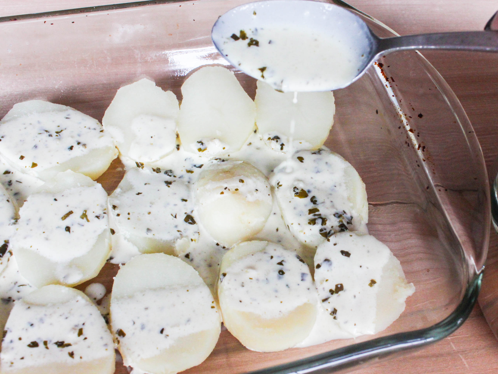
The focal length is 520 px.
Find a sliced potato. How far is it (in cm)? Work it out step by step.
Pixel: (162, 315)
Edge pixels: (144, 255), (179, 370)
Span in the image = sqrt((179 - 144)^2 + (370 - 255)^2) = 120 px
Real span ≈ 5.6 cm
Depth = focal length * real span / span in the image = 520 * 5.6 / 120 = 24.3 cm
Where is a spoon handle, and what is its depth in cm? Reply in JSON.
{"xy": [468, 40], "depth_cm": 21.8}
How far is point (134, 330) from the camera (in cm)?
23.6
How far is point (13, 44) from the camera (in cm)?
29.5
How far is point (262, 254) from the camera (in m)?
0.262
